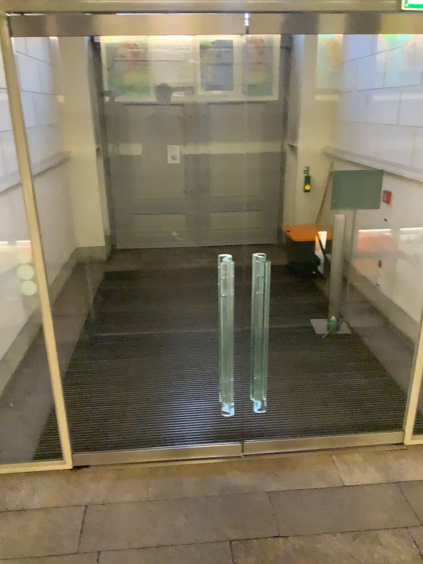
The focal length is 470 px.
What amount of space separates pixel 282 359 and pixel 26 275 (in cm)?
276

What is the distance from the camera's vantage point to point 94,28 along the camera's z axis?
2.49 metres

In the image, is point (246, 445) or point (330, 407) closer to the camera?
point (246, 445)

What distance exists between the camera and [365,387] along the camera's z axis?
428cm

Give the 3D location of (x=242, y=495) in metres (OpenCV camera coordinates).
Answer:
(0.21, 1.46, 3.11)

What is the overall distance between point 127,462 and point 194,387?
3.58ft

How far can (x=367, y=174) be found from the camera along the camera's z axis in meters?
4.82

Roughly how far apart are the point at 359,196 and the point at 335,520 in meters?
3.17

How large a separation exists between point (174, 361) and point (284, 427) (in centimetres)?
147

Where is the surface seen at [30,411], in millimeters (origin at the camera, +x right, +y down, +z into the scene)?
(-1529, 1158, 3980)

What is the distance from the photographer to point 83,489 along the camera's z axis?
319cm

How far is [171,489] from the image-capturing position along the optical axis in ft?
10.4

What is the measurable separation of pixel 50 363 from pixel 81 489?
0.90m

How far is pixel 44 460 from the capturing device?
11.3ft

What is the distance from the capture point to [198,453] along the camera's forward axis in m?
3.49

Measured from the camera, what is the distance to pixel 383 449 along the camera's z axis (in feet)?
11.5

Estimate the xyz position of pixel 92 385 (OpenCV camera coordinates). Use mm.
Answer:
(-1107, 1029, 4387)

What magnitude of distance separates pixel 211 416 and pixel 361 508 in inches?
54.4

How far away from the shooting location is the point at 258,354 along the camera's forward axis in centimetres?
487
